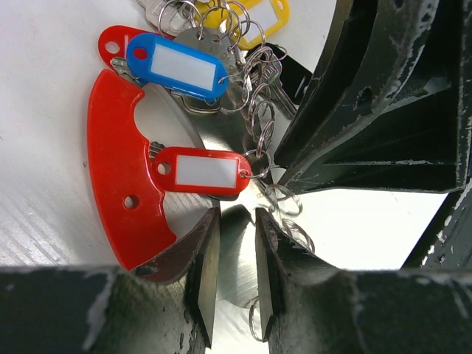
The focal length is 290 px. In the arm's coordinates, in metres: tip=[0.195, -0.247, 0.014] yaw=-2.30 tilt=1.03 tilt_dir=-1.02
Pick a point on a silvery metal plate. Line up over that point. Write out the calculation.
Silvery metal plate: at (222, 141)
Spot straight below the gripper: (232, 213)
Offset right in the picture ≈ -0.008 m
Offset up in the picture ≈ 0.037 m
Picture right, in the arm's axes = (cos(yaw), sin(yaw)) = (cos(-2.30), sin(-2.30)) = (-0.666, -0.746)
Picture up, in the arm's axes = (-sin(yaw), cos(yaw)) = (0.746, -0.666)
Move = offset right * picture right + offset up * picture up = -0.008 * (-0.666, -0.746) + 0.037 * (0.746, -0.666) = (0.033, -0.019) m
New position = tip + move = (0.195, -0.247) + (0.033, -0.019) = (0.228, -0.266) m
Distance to move = sqrt(0.033^2 + (-0.019)^2) = 0.038 m
Lined up already (within 0.02 m)? 0.038 >= 0.02, so no
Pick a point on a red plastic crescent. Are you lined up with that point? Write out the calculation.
Red plastic crescent: at (119, 178)
Spot straight below the gripper: (232, 213)
Offset right in the picture ≈ -0.056 m
Offset up in the picture ≈ 0.017 m
Picture right, in the arm's axes = (cos(yaw), sin(yaw)) = (cos(-2.30), sin(-2.30)) = (-0.666, -0.746)
Picture up, in the arm's axes = (-sin(yaw), cos(yaw)) = (0.746, -0.666)
Move = offset right * picture right + offset up * picture up = -0.056 * (-0.666, -0.746) + 0.017 * (0.746, -0.666) = (0.050, 0.030) m
New position = tip + move = (0.195, -0.247) + (0.050, 0.030) = (0.245, -0.217) m
Distance to move = sqrt(0.050^2 + 0.030^2) = 0.058 m
Lined up (within 0.02 m)? 0.058 >= 0.02, so no
